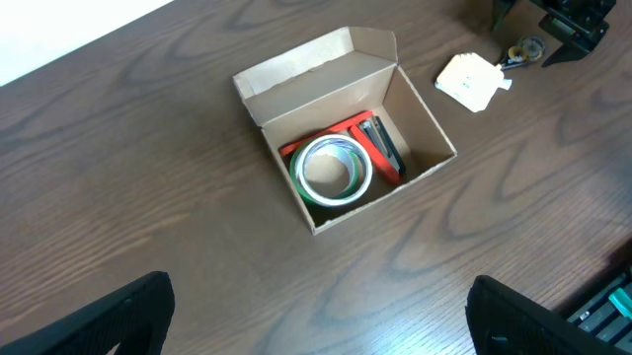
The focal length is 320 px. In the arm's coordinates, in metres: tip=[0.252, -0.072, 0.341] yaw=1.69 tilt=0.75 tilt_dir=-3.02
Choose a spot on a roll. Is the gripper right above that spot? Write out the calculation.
Roll: pixel (334, 170)
Spot straight below the gripper: (317, 278)
Error right in the picture: about 0.023 m
Error up in the picture: about 0.152 m
Picture right, in the arm's axes = (cos(yaw), sin(yaw)) = (cos(1.69), sin(1.69)) = (-0.119, 0.993)
Picture up, in the arm's axes = (-sin(yaw), cos(yaw)) = (-0.993, -0.119)
Move = error right * picture right + error up * picture up = 0.023 * (-0.119, 0.993) + 0.152 * (-0.993, -0.119) = (-0.154, 0.005) m
New position = tip + move = (0.252, -0.072) + (-0.154, 0.005) = (0.098, -0.067) m
Length of the move = sqrt((-0.154)^2 + 0.005^2) = 0.154 m
Lined up (within 0.02 m)? 0.154 >= 0.02, so no
